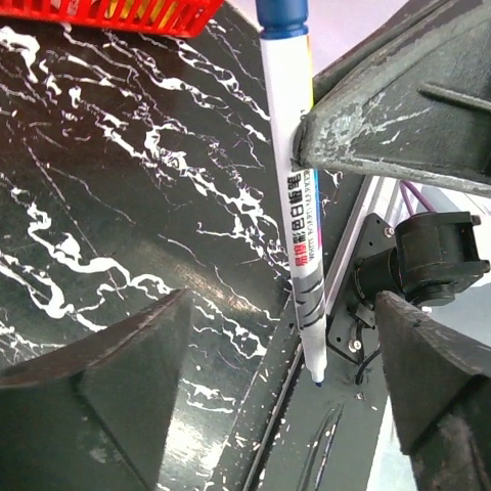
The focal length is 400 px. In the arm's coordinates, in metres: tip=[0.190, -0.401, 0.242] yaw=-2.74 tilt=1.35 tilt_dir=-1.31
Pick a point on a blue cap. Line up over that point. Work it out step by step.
Blue cap: at (281, 17)
Spot straight below the gripper: (134, 373)
Gap right in the picture ≈ -0.048 m, after correcting for the viewing angle (in raw pixels, the point is right of the landing spot)
Gap up in the picture ≈ 0.030 m
Picture right, in the arm's axes = (cos(yaw), sin(yaw)) = (cos(-2.74), sin(-2.74)) = (-0.920, -0.391)
Picture up, in the arm's axes = (-sin(yaw), cos(yaw)) = (0.391, -0.920)
Move = gap right × picture right + gap up × picture up = -0.048 × (-0.920, -0.391) + 0.030 × (0.391, -0.920) = (0.056, -0.009) m
Target = tip + move = (0.190, -0.401) + (0.056, -0.009) = (0.246, -0.410) m
Length of the move = √(0.056² + (-0.009)²) = 0.057 m
Lined up to begin with (within 0.02 m)? 0.057 ≥ 0.02, so no
